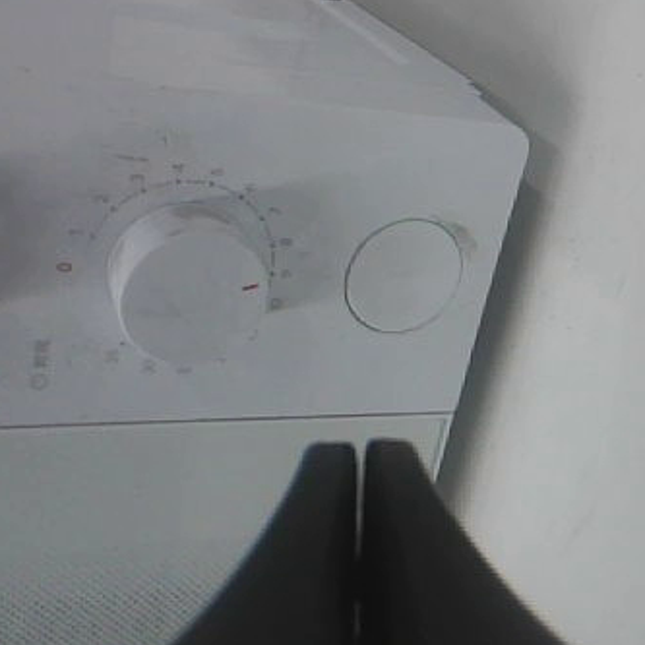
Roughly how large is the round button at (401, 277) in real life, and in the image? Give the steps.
Actual size ≈ 3.5 cm
Endpoints: (359, 320), (448, 231)
Apparent size = √((448 - 359)² + (320 - 231)²) = 126 px
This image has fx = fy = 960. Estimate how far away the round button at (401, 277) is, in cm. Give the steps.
Distance = focal length × actual size / apparent size = 960 × 3.5 / 126 = 26.7 cm
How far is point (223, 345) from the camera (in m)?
0.24
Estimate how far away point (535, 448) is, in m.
0.28
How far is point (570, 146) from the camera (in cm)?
27.6
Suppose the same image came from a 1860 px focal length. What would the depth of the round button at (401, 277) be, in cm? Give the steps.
Distance = focal length × actual size / apparent size = 1860 × 3.5 / 126 = 51.7 cm
